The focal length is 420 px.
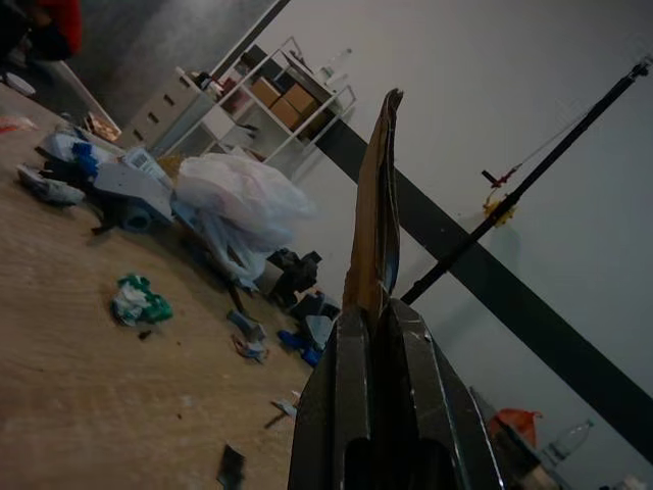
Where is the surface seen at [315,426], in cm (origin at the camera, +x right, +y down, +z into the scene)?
(-0.3, 3.0, 6.8)

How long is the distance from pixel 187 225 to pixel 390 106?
475 millimetres

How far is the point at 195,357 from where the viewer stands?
1.211 ft

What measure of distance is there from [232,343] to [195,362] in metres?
0.087

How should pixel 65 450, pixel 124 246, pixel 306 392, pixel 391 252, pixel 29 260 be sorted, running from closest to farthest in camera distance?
pixel 306 392 < pixel 391 252 < pixel 65 450 < pixel 29 260 < pixel 124 246

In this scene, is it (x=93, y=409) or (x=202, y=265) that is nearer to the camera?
(x=93, y=409)

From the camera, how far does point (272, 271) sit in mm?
684

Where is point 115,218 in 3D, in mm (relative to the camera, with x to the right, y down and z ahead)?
(-243, -30, 454)

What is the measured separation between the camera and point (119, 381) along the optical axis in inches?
10.79

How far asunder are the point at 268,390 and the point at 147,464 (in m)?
0.197

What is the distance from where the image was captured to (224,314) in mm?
495

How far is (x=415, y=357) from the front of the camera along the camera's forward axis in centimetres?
7.7

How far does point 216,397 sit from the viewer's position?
34.5cm

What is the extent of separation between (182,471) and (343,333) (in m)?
0.228

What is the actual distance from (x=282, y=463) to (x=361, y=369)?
314 mm

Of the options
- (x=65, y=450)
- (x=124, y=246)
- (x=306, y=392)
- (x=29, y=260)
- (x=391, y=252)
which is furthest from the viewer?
(x=124, y=246)

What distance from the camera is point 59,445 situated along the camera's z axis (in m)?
0.205

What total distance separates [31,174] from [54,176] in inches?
1.31

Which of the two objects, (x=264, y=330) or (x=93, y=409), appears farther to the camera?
(x=264, y=330)

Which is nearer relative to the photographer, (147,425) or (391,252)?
(391,252)

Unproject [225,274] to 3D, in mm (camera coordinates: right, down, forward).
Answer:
(-152, 40, 579)

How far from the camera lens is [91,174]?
0.437 meters

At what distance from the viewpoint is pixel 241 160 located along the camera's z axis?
0.586 meters
